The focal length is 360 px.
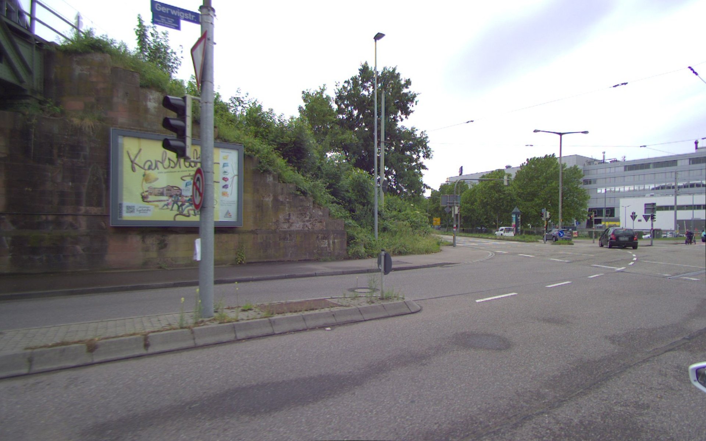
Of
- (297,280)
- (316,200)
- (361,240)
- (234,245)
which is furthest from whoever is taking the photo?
(361,240)

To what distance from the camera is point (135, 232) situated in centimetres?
1127

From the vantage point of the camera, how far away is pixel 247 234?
522 inches

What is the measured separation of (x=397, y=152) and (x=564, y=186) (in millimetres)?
43624

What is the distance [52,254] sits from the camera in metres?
10.2

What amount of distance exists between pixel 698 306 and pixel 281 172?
12.4 metres

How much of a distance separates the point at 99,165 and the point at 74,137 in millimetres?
922

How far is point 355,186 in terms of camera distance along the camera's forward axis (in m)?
19.7

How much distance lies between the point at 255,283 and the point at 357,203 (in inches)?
424

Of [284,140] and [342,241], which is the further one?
[284,140]

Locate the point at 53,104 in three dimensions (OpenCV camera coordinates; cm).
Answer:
(-864, -325, 1036)

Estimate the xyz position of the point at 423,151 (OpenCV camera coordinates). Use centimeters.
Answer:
(906, -923, 4838)

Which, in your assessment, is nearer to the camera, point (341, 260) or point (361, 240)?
point (341, 260)

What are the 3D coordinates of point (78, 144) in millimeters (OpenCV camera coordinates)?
(-8063, -2204, 10524)

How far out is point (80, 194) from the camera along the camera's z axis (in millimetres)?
10548

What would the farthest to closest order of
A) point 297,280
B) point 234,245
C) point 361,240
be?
point 361,240, point 234,245, point 297,280

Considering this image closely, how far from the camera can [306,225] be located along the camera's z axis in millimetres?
14642

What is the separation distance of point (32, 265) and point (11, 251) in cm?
56

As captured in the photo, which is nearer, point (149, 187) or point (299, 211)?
point (149, 187)

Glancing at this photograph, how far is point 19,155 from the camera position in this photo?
979cm

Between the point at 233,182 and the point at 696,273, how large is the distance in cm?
1532

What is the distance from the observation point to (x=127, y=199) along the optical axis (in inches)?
433

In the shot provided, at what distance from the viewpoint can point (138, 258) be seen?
37.0 ft
